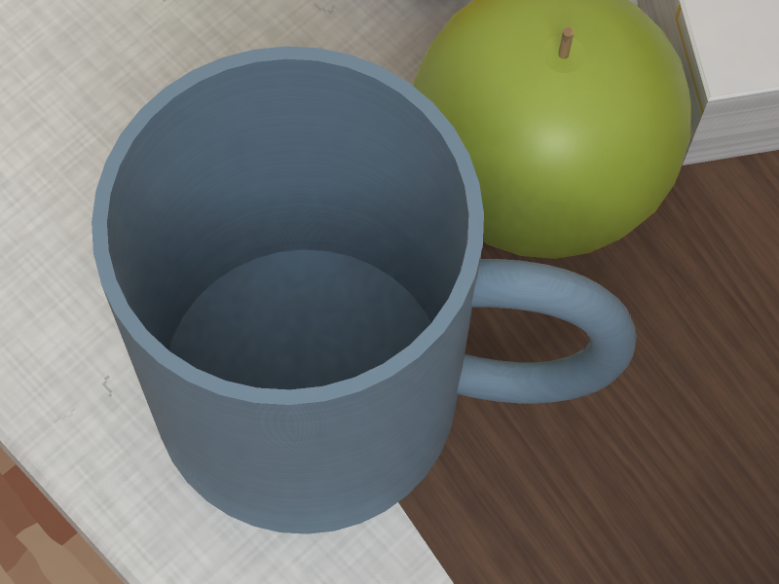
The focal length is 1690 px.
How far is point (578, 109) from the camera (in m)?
0.389
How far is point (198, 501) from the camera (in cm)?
41.8
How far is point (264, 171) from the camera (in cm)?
39.3
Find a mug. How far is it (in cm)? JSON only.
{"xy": [315, 283], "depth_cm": 43.5}
